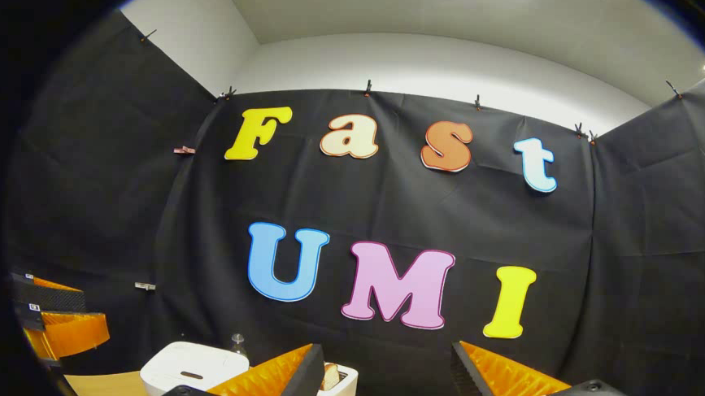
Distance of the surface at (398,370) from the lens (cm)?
69.2 cm
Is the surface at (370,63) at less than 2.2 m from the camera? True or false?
true
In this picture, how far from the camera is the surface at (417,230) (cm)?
87.2 cm
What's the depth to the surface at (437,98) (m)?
1.107 m
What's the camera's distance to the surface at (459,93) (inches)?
46.7 in
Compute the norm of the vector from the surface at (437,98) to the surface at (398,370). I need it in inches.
50.9 in
